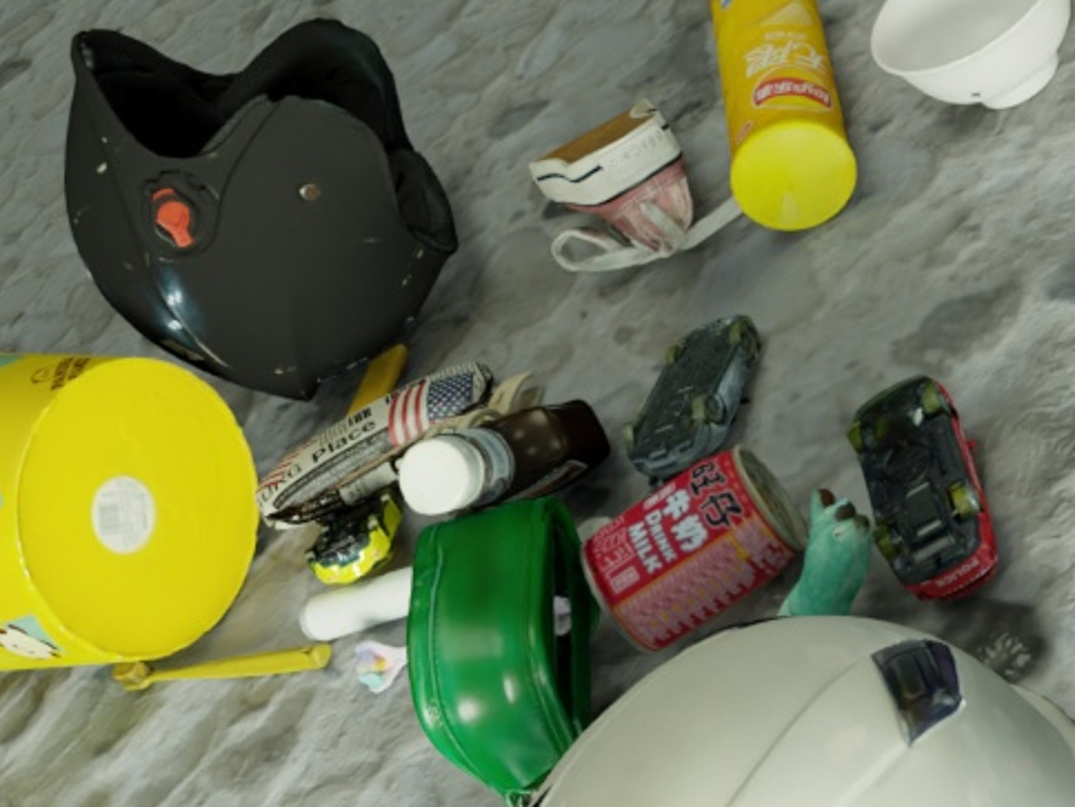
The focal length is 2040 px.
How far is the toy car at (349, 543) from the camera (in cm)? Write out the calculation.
Opposite edges: (307, 558), (402, 519)
True size ≈ 6.0 cm
Size in the image = √((402 - 307)² + (558 - 519)²) = 103 px
Depth = focal length × true size / size in the image = 2040 × 6.0 / 103 = 118.8 cm
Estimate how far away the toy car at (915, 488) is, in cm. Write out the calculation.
Opposite edges: (900, 381), (957, 600)
True size ≈ 10.3 cm
Size in the image = √((957 - 900)² + (600 - 381)²) = 226 px
Depth = focal length × true size / size in the image = 2040 × 10.3 / 226 = 93.0 cm
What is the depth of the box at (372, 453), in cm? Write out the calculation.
Opposite edges: (262, 519), (492, 370)
True size ≈ 16.6 cm
Size in the image = √((492 - 262)² + (519 - 370)²) = 274 px
Depth = focal length × true size / size in the image = 2040 × 16.6 / 274 = 123.6 cm
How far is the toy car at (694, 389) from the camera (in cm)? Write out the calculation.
Opposite edges: (741, 315), (656, 484)
True size ≈ 10.1 cm
Size in the image = √((741 - 656)² + (484 - 315)²) = 189 px
Depth = focal length × true size / size in the image = 2040 × 10.1 / 189 = 109.0 cm
